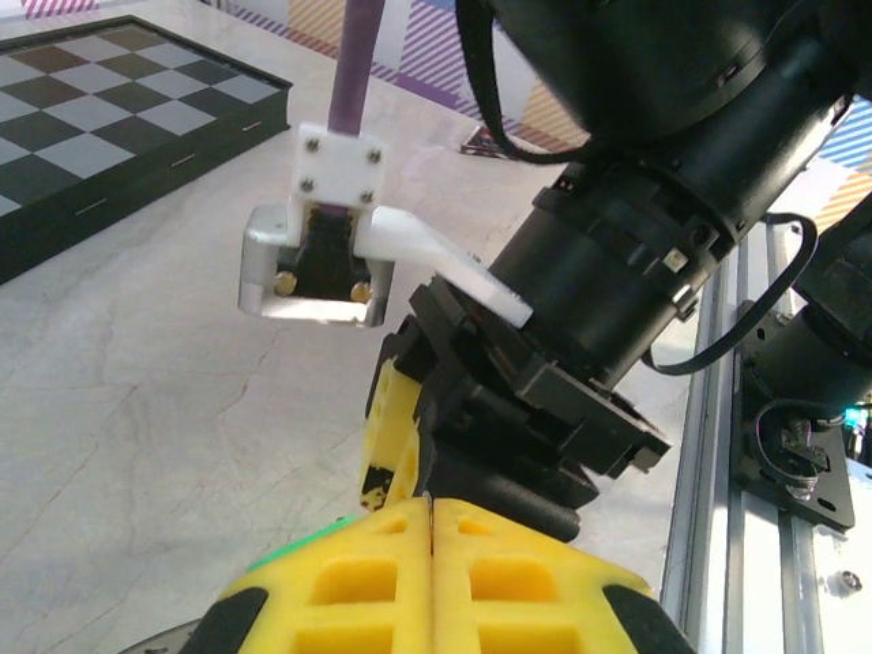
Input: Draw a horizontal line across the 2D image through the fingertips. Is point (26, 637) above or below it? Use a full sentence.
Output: In the 2D image, point (26, 637) is below the fingertips.
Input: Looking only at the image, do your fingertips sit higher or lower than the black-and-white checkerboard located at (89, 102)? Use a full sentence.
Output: In the image, the fingertips appear lower than the black-and-white checkerboard located at (89, 102).
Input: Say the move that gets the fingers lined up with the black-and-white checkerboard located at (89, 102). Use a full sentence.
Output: Depth aside, aligning with the black-and-white checkerboard located at (89, 102) needs a move of 242 mm to the left and 52 mm up.
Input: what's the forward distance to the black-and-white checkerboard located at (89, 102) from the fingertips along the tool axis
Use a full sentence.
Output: The gripper's remaining advance to be level with the black-and-white checkerboard located at (89, 102) is 342 mm.
